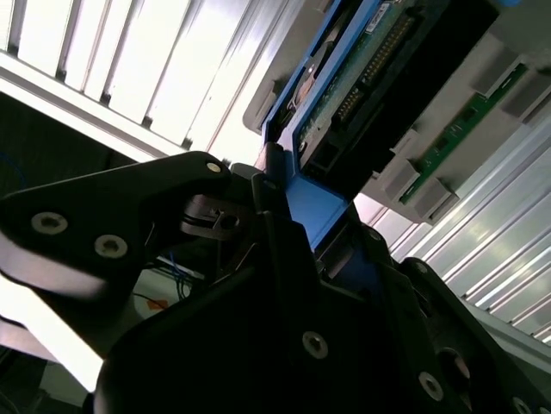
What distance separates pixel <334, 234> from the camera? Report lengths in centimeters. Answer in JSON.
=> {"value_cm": 13.5}
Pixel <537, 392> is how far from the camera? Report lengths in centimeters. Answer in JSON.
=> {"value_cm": 8.6}
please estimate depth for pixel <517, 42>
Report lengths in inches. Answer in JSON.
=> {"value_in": 9.9}
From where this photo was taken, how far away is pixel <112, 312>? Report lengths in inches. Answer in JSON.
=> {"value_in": 2.7}
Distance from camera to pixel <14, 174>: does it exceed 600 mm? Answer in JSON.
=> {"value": true}
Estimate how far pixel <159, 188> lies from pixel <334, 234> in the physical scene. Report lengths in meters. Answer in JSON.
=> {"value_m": 0.072}
